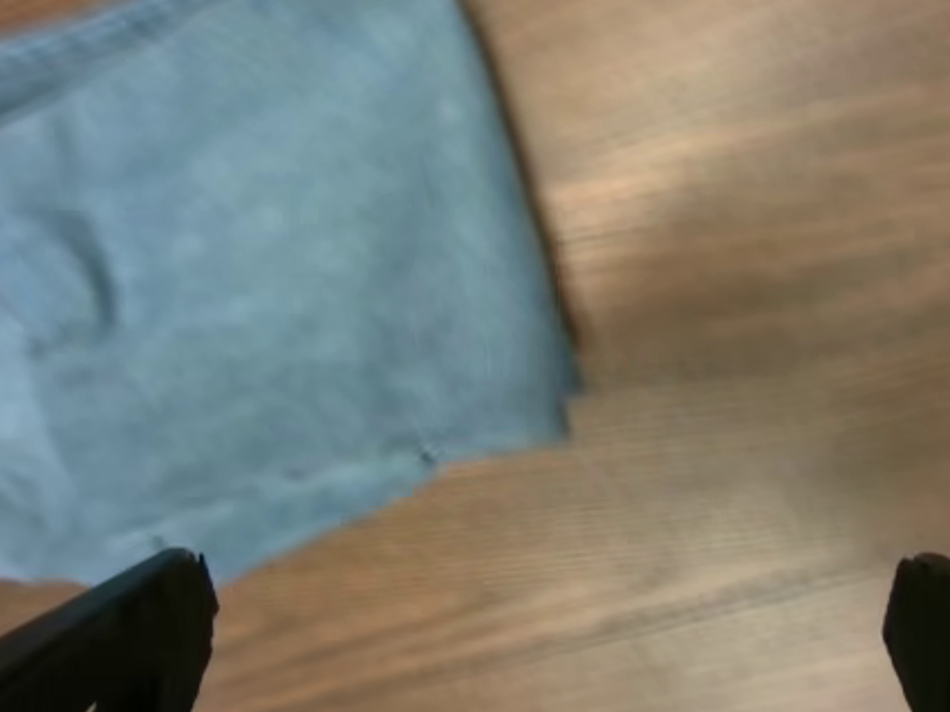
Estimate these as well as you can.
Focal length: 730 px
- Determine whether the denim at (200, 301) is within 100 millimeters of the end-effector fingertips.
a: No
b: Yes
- a
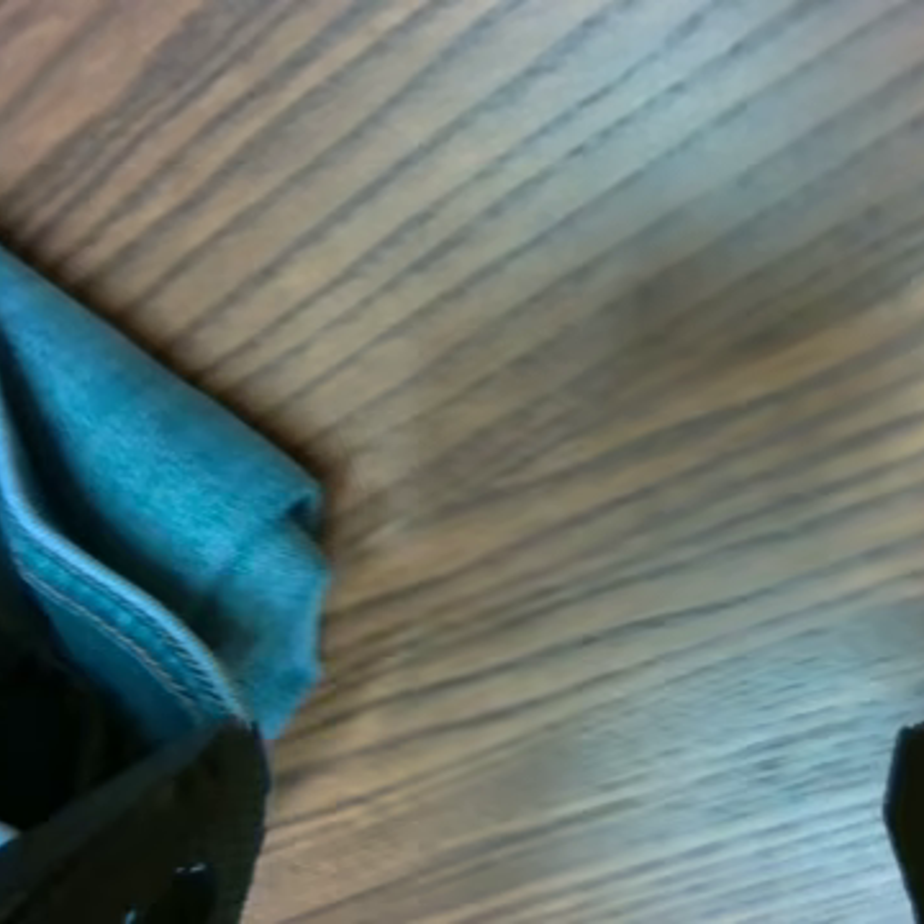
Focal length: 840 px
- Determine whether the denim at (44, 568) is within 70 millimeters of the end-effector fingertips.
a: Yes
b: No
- b
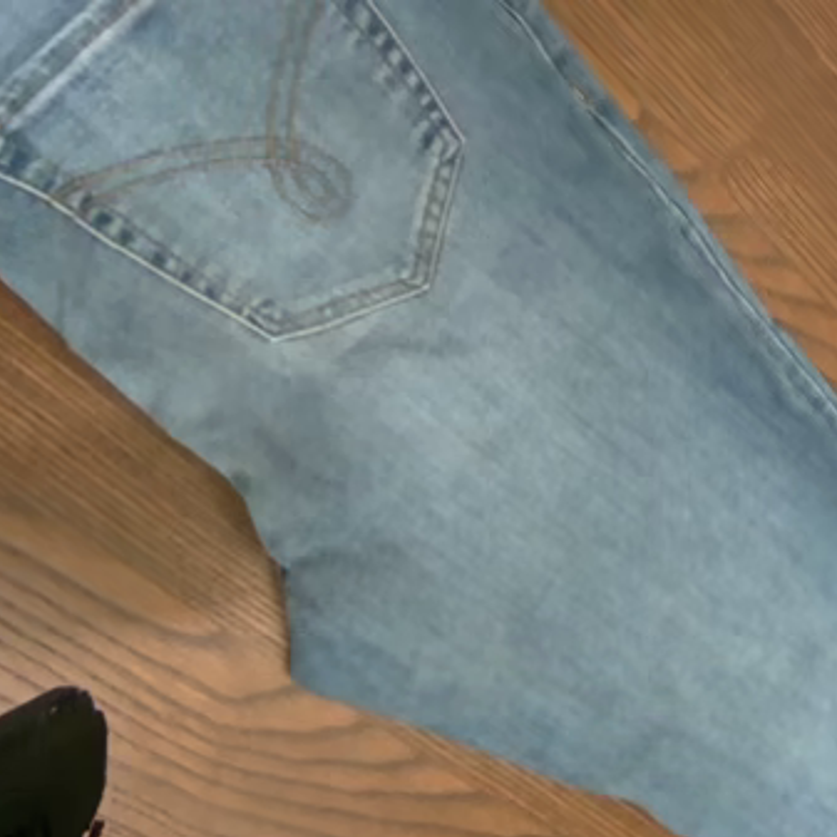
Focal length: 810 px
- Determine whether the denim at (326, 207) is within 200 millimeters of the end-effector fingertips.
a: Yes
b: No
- b
